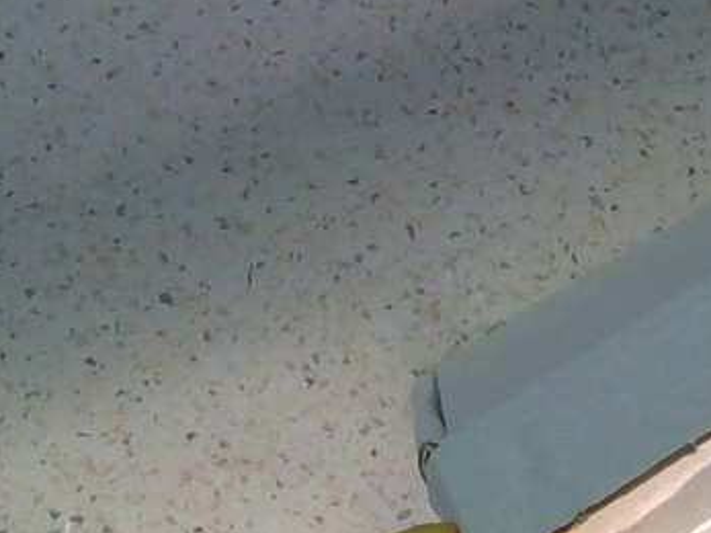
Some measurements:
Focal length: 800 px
lens-to-surface at (509, 329) distance = 23 centimetres.
the surface at (498, 191) vs the surface at (486, 497) closest = The surface at (486, 497).
depth reading for the surface at (304, 68) = 24 centimetres.
sensor-to-surface at (275, 13) distance = 24 centimetres.
estimated depth of the surface at (60, 85) = 25 centimetres.
sensor-to-surface at (269, 400) distance = 24 centimetres.
distance from the surface at (498, 191) to the surface at (275, 13) = 8 centimetres.
